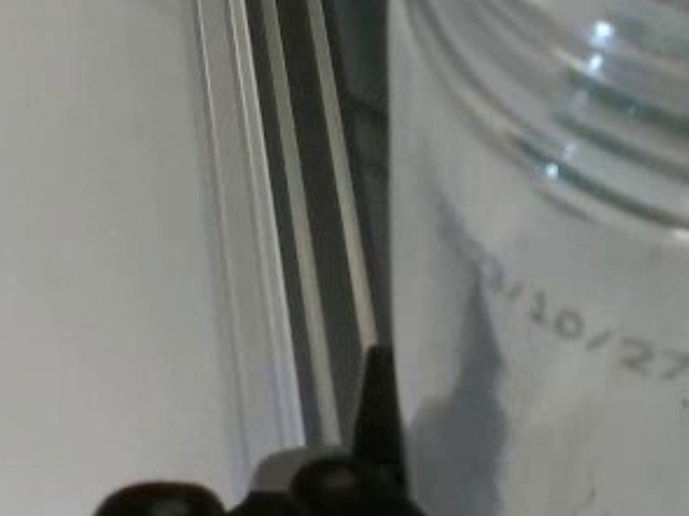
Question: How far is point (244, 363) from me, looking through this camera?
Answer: 0.662 metres or so.

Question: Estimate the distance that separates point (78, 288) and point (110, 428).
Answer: Estimated: 0.068 metres.

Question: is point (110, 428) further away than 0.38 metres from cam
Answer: yes

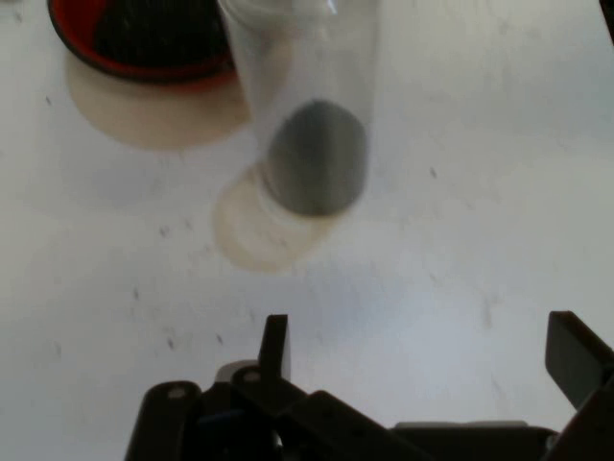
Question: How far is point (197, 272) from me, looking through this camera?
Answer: 0.346 metres or so.

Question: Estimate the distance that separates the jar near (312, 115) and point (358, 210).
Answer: Estimated: 0.101 metres.

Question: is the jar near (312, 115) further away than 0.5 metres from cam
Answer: no

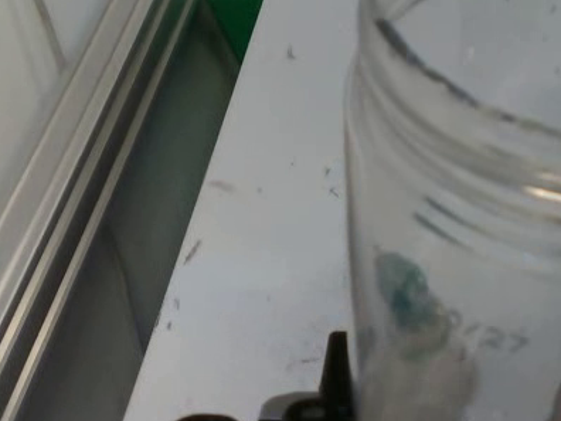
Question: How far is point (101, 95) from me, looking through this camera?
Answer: 0.701 metres or so.

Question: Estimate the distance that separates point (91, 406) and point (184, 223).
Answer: Estimated: 0.246 metres.

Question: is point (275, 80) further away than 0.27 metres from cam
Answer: yes

